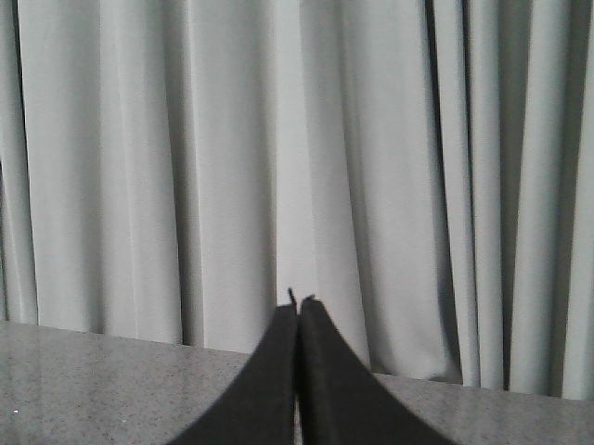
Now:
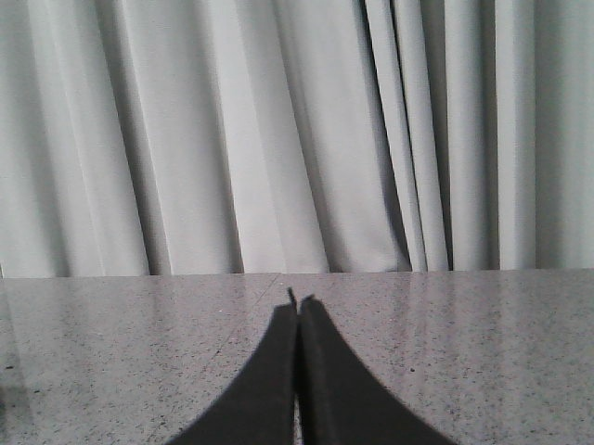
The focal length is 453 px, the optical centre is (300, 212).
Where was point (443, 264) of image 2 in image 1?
[498, 383]
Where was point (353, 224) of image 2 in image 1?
[400, 319]
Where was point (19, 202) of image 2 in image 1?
[64, 253]
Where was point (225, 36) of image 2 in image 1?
[287, 115]
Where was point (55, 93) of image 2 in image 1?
[114, 150]
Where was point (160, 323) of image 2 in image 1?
[186, 417]
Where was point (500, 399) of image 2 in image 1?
out of view
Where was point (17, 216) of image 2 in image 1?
[60, 267]
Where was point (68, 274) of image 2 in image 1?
[101, 333]
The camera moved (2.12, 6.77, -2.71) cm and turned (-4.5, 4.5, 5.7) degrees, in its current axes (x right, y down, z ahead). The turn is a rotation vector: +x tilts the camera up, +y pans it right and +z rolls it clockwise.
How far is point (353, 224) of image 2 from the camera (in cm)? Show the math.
In image 1: (400, 319)
Lens distortion: small
With the camera's turn undone = (400, 319) rotated by (4.5, -4.5, -5.7) degrees = (370, 272)
Parallax in y = 272 - 224 = 48 px
Pixels from centre = 272 - 212 = 60 px
Depth = (focal length * move down - pixels from centre * move ahead) / parallax = (453 * 6.77 - 60 * (-2.71)) / 48 = (3066.81 - (-162.6)) / 48 = 3229.41 / 48 = 67.3 cm
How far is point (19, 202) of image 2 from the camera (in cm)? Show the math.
In image 1: (64, 253)
Lens distortion: small
With the camera's turn undone = (64, 253) rotated by (4.5, -4.5, -5.7) degrees = (22, 244)
Parallax in y = 244 - 202 = 42 px
Pixels from centre = 244 - 212 = 32 px
Depth = (focal length * move down - pixels from centre * move ahead) / parallax = (453 * 6.77 - 32 * (-2.71)) / 42 = (3066.81 - (-86.72)) / 42 = 3153.53 / 42 = 75.1 cm
